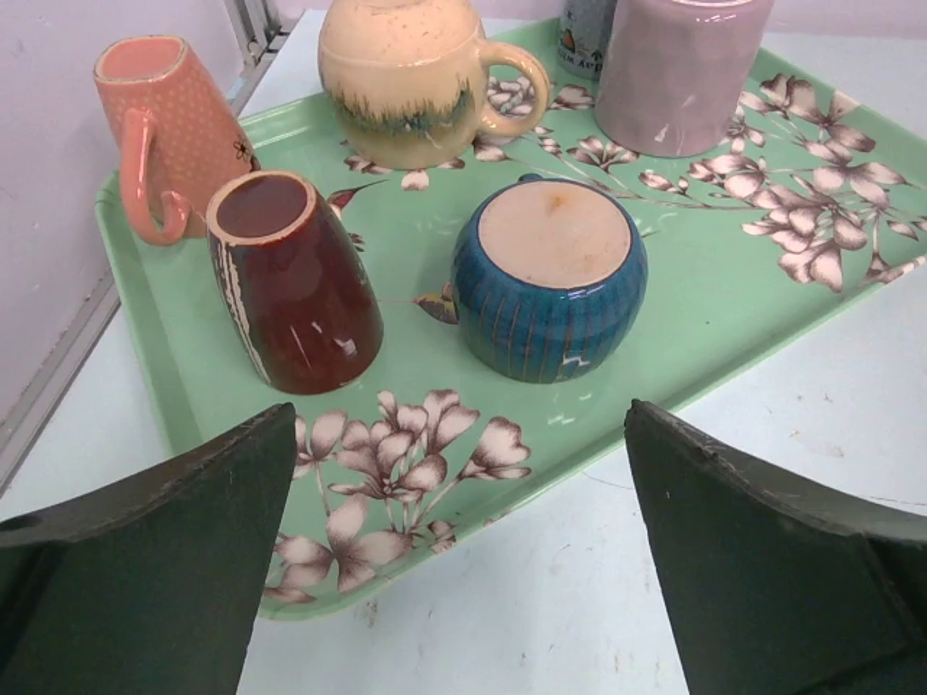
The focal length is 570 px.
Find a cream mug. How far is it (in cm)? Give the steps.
Pixel: (407, 74)
Opposite edges: (323, 84), (549, 84)
Apparent size = 549 − 323 = 226 px
True size ≈ 12.7 cm
Depth = focal length × true size ÷ apparent size = 570 × 12.7 ÷ 226 = 32.0 cm
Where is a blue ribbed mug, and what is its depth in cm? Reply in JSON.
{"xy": [549, 290], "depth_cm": 21.6}
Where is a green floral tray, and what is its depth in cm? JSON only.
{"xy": [724, 310], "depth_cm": 28.6}
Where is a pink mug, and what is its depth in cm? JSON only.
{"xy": [161, 122], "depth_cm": 27.3}
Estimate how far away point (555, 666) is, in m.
0.202
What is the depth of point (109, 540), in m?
0.072
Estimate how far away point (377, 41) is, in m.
0.290
